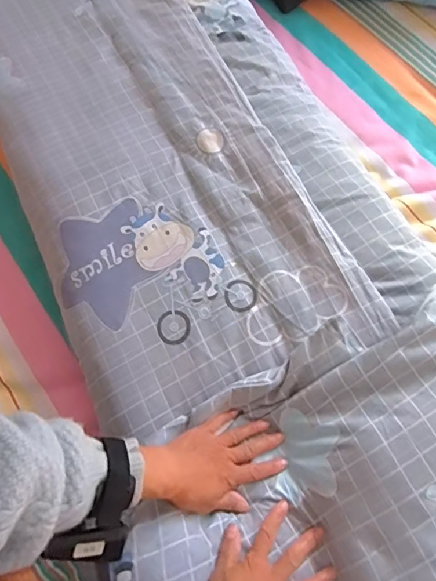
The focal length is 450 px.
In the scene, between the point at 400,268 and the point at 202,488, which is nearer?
the point at 202,488

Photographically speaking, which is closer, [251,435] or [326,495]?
[326,495]

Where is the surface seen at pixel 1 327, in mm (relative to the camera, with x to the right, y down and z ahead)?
(-328, 53, 730)

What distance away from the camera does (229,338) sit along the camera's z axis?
0.589m

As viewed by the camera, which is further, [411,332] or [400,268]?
[400,268]

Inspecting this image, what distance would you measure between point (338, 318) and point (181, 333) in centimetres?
20.1

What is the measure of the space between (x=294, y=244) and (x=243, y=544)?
0.353 m

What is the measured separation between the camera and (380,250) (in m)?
0.607

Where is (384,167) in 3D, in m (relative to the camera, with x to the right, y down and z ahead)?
(0.295, -0.219, 0.763)

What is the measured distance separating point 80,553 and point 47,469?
0.117 metres

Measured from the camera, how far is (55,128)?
2.303 ft

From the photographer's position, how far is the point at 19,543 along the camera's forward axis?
34.6 centimetres

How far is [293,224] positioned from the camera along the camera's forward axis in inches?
23.98

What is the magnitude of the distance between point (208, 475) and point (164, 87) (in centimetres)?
57.0

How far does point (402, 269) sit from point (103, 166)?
457mm

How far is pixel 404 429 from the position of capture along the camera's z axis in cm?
47.9

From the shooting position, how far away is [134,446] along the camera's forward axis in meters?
0.432

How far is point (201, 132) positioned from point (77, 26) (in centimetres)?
33.1

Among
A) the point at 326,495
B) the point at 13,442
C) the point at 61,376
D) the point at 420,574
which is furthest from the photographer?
the point at 61,376

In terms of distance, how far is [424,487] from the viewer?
1.504 feet

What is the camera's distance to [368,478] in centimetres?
47.6

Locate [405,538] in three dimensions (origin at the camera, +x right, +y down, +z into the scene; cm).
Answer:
(18.5, 24.2, 45.4)

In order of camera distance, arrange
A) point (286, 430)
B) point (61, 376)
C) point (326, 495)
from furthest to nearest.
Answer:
point (61, 376) → point (286, 430) → point (326, 495)
